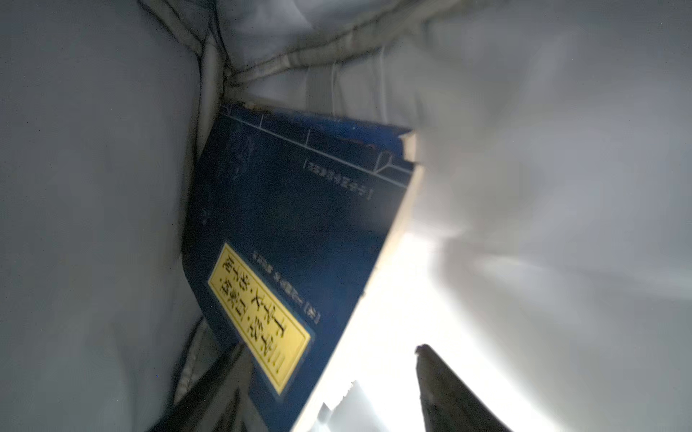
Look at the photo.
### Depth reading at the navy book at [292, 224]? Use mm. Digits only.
134

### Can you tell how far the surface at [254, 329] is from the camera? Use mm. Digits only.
138

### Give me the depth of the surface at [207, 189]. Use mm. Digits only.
199

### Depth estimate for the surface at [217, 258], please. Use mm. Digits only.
174

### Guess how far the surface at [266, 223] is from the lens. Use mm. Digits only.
147

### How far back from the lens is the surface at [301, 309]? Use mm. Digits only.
121

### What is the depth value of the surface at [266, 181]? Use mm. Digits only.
153

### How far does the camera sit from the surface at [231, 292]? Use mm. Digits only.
158

